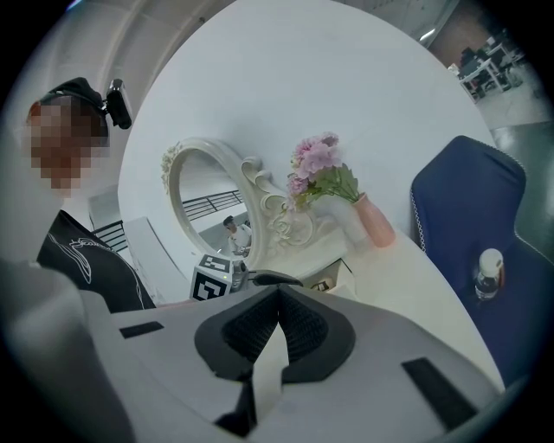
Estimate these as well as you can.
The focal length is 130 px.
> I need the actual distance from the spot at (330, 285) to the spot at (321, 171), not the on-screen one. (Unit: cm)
approximately 23.2 centimetres
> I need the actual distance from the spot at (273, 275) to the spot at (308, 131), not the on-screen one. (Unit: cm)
approximately 37.8 centimetres
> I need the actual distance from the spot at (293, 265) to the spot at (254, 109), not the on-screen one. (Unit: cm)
approximately 50.8 centimetres
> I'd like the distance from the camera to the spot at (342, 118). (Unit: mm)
approximately 273 millimetres
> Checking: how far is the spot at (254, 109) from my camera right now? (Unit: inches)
approximately 13.6 inches
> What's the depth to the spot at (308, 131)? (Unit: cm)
approximately 31.7 centimetres
